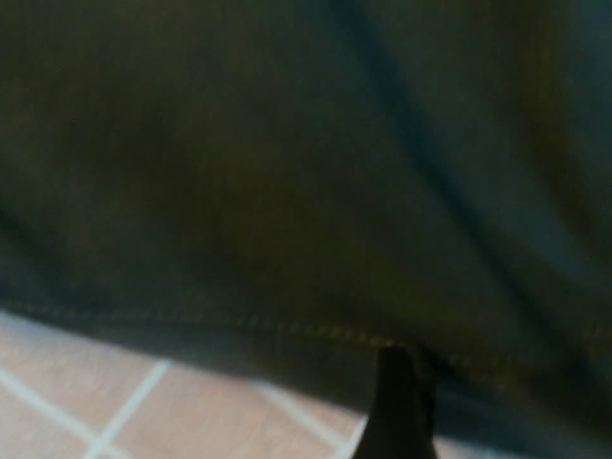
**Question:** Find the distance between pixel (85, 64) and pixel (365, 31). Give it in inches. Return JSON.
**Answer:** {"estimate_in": 2.4}

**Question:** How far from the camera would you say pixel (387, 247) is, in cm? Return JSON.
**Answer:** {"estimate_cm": 13.1}

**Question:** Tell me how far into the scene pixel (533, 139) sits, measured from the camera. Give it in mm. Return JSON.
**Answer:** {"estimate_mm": 125}

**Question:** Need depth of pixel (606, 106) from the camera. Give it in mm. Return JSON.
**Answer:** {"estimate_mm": 123}

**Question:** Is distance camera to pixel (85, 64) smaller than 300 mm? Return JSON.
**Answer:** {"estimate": true}

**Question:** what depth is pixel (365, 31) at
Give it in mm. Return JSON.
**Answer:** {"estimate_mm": 122}

